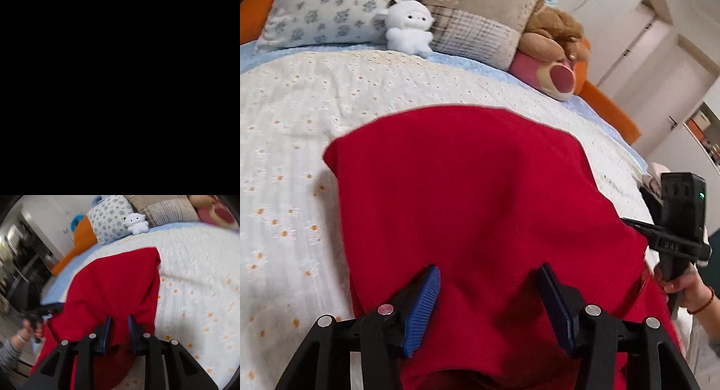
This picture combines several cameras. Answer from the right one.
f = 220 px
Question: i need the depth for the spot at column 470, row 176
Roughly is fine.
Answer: Approximately 5 in.

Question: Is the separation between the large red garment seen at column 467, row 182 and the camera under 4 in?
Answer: no

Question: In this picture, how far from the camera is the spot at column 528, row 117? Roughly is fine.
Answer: 17 in.

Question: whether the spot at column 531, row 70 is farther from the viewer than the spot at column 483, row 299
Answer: yes

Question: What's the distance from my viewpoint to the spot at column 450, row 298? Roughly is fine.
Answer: Roughly 4 in.

